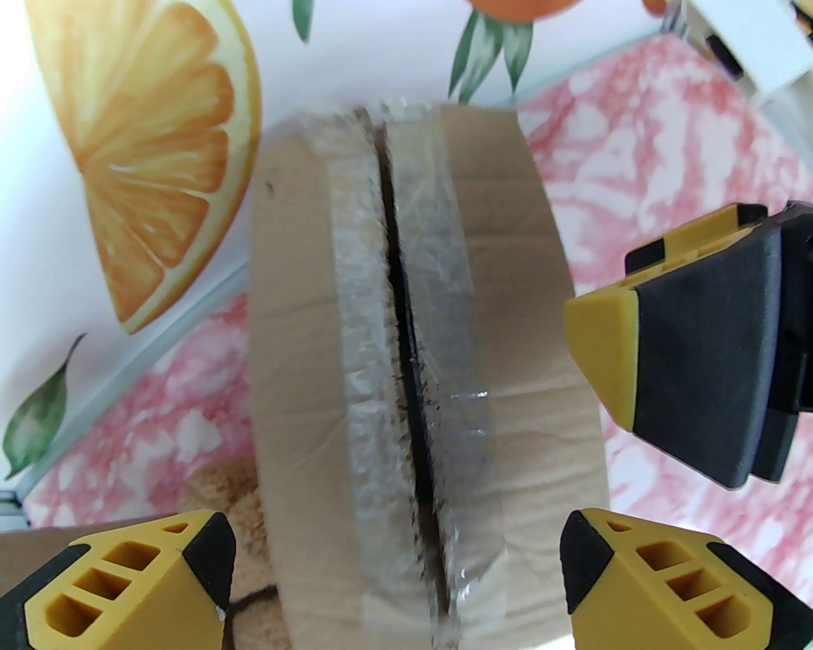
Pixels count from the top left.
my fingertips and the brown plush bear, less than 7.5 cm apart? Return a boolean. false
